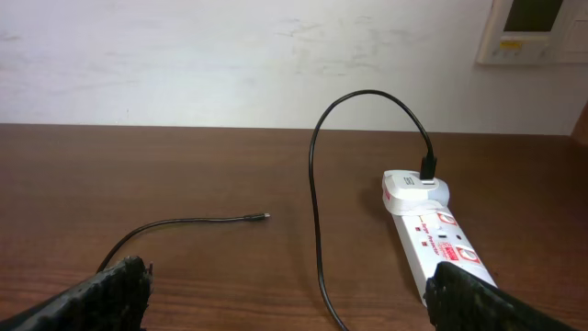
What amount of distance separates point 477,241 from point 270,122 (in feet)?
1.38

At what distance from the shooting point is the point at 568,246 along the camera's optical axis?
0.34 m

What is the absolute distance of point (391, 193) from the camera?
0.34m

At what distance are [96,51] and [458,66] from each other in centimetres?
68.4

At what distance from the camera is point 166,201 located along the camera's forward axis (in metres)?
0.41

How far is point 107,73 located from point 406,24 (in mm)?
569

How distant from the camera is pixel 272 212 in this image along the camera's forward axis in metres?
0.39

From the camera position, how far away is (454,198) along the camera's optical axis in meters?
0.42

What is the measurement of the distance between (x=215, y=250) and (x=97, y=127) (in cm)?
47.4

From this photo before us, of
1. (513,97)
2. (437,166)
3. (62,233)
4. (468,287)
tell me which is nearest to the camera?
(468,287)

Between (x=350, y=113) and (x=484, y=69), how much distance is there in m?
0.26

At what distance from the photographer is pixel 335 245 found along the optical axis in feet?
1.11

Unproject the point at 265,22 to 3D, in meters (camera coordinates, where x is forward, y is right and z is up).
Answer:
(0.528, -0.045, 0.252)

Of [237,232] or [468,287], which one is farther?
[237,232]

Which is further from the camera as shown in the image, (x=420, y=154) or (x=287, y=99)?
(x=287, y=99)

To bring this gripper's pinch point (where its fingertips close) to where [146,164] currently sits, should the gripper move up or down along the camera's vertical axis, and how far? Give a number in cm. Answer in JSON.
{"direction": "up", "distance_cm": 3.5}

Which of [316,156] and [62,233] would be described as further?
[316,156]

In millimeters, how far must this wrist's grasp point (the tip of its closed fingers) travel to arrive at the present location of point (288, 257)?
237

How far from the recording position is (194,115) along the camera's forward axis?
0.62m

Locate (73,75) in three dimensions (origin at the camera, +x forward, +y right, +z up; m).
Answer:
(0.581, -0.430, 0.174)

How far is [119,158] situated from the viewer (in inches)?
20.05

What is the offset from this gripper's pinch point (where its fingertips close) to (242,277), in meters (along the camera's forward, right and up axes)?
(0.205, -0.049, -0.079)

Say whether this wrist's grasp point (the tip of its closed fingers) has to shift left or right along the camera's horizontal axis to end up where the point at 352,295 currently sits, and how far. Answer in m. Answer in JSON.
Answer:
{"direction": "right", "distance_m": 0.058}

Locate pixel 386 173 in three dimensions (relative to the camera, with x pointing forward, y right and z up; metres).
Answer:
(0.372, 0.118, -0.011)

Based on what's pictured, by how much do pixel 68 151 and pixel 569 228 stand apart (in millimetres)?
772

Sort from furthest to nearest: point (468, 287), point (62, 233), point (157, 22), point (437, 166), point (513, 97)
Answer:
point (513, 97) > point (157, 22) > point (437, 166) > point (62, 233) > point (468, 287)

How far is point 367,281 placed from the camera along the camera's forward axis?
29.6 centimetres
